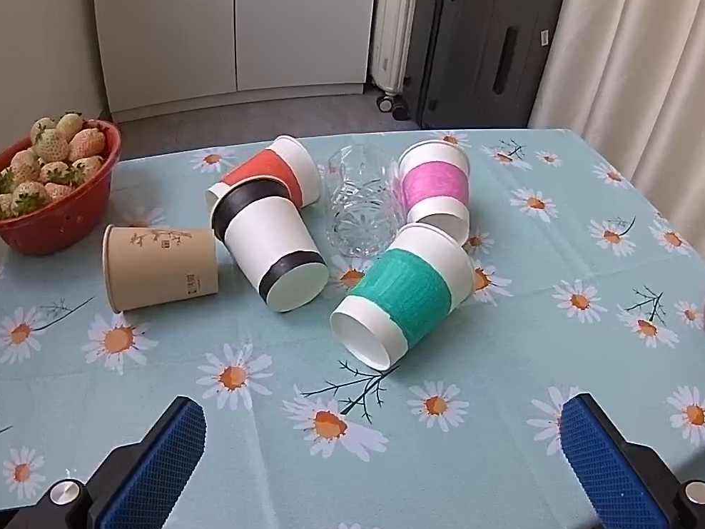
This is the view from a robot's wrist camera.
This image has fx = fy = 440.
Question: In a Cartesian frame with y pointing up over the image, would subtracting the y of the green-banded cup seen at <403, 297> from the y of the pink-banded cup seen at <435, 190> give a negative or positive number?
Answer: Positive

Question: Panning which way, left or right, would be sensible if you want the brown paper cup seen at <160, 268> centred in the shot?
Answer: Left

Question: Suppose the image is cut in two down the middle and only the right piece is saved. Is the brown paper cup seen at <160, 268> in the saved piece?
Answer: No

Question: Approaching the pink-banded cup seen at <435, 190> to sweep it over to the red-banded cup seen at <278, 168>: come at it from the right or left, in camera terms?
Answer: Right

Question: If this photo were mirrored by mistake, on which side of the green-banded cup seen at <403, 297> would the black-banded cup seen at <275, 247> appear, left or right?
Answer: Right

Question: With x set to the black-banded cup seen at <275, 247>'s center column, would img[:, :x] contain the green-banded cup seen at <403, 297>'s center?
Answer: No

